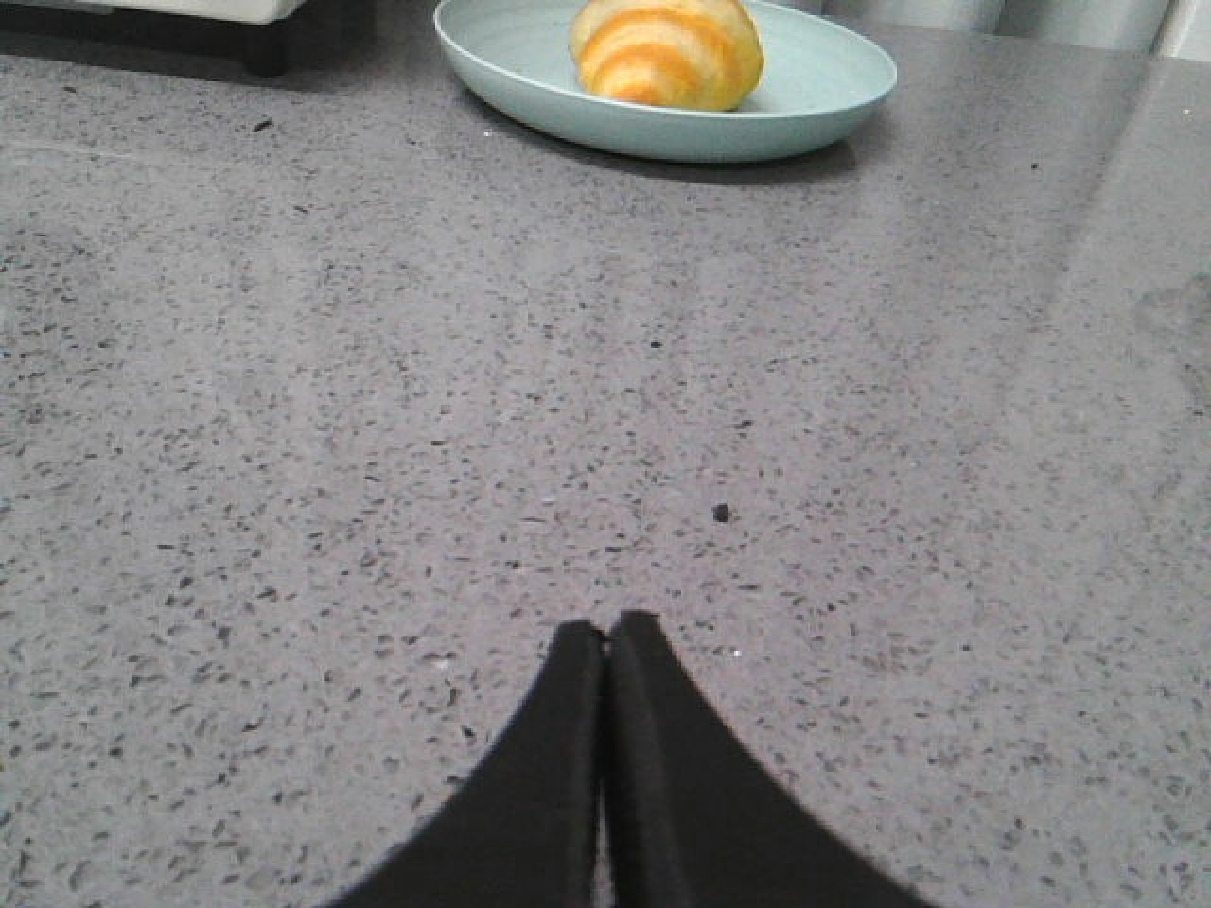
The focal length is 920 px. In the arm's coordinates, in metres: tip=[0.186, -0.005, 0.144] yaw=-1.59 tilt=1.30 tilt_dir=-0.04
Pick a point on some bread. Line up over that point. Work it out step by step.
Bread: at (691, 55)
Where the gripper would land: (601, 857)
Offset right in the picture ≈ 0.036 m
Offset up in the picture ≈ 0.310 m
Picture right, in the arm's axes = (cos(yaw), sin(yaw)) = (cos(-1.59), sin(-1.59)) = (-0.019, -1.000)
Picture up, in the arm's axes = (-sin(yaw), cos(yaw)) = (1.000, -0.019)
Move = offset right × picture right + offset up × picture up = 0.036 × (-0.019, -1.000) + 0.310 × (1.000, -0.019) = (0.309, -0.042) m
New position = tip + move = (0.186, -0.005) + (0.309, -0.042) = (0.495, -0.047) m
Distance to move = √(0.309² + (-0.042)²) = 0.312 m
Lined up before moving (within 0.02 m)? 0.312 ≥ 0.02, so no
